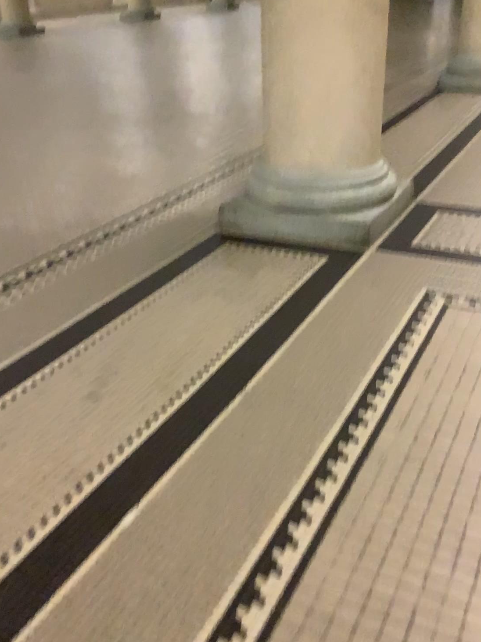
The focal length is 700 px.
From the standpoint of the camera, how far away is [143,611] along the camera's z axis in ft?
4.28

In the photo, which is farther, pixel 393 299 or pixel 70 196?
pixel 70 196

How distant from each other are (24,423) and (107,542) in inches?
20.7

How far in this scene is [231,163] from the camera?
4.26 metres

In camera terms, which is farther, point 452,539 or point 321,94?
point 321,94

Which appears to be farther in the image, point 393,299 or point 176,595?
point 393,299

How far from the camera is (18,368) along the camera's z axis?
215 cm

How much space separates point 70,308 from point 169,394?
2.34 ft

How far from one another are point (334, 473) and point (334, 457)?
0.06 m

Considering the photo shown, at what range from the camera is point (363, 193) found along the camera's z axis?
303 cm

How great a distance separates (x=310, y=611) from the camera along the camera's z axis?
129 cm

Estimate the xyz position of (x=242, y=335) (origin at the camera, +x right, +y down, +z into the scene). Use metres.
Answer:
(0.01, 0.05, 2.31)

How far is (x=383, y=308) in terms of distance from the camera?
2.44 meters

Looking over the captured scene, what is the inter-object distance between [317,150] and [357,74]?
337 millimetres

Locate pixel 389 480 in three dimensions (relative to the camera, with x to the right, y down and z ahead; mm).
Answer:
(349, 371, 1617)

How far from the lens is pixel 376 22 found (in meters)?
2.82

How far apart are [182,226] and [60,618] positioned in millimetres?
2257

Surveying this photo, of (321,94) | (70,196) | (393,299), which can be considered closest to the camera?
(393,299)

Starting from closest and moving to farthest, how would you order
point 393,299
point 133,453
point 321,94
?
point 133,453 < point 393,299 < point 321,94

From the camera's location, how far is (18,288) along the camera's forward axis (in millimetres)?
2699

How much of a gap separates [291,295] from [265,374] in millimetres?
570

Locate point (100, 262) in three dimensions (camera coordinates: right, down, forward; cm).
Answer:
(-58, -24, 292)

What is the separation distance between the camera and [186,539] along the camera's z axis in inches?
57.9
